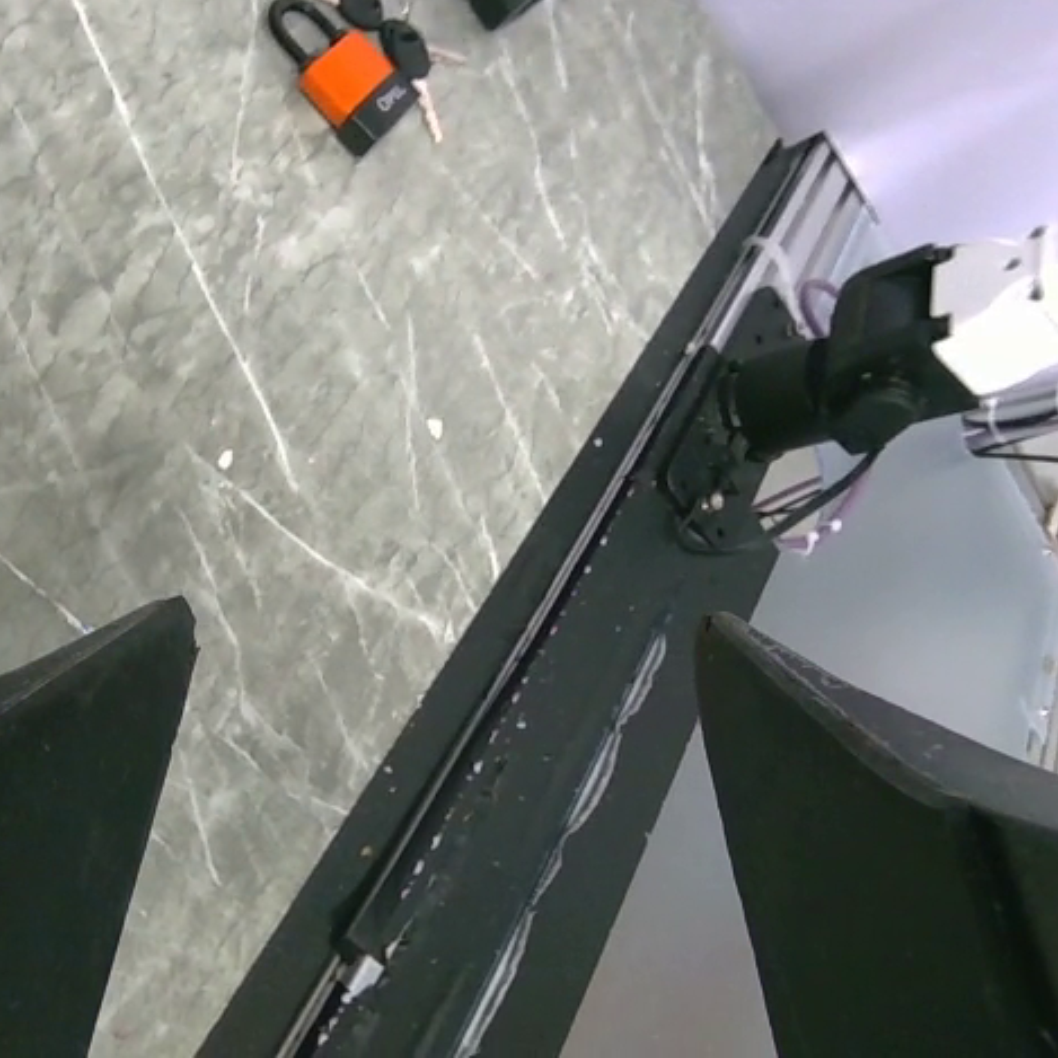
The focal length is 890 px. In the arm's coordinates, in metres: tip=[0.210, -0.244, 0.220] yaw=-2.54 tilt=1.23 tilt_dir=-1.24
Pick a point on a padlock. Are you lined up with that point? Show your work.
Padlock: at (353, 82)
Where the gripper would land if it went straight down: (103, 686)
Gap right in the image: about 0.066 m
Gap up in the image: about 0.270 m
Image right, in the arm's axes = (cos(yaw), sin(yaw)) = (cos(-2.54), sin(-2.54)) = (-0.824, -0.566)
Image up, in the arm's axes = (-sin(yaw), cos(yaw)) = (0.566, -0.824)
Move = gap right * image right + gap up * image up = 0.066 * (-0.824, -0.566) + 0.270 * (0.566, -0.824) = (0.098, -0.260) m
New position = tip + move = (0.210, -0.244) + (0.098, -0.260) = (0.308, -0.504) m
Distance to move = sqrt(0.098^2 + (-0.260)^2) = 0.278 m
Lined up (within 0.02 m)? 0.278 >= 0.02, so no
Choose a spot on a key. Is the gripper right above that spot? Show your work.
Key: at (362, 14)
Where the gripper would land if it went straight down: (103, 686)
Gap right in the image: about 0.076 m
Gap up in the image: about 0.323 m
Image right, in the arm's axes = (cos(yaw), sin(yaw)) = (cos(-2.54), sin(-2.54)) = (-0.824, -0.566)
Image up, in the arm's axes = (-sin(yaw), cos(yaw)) = (0.566, -0.824)
Move = gap right * image right + gap up * image up = 0.076 * (-0.824, -0.566) + 0.323 * (0.566, -0.824) = (0.120, -0.309) m
New position = tip + move = (0.210, -0.244) + (0.120, -0.309) = (0.330, -0.553) m
Distance to move = sqrt(0.120^2 + (-0.309)^2) = 0.331 m
Lined up (within 0.02 m)? 0.331 >= 0.02, so no
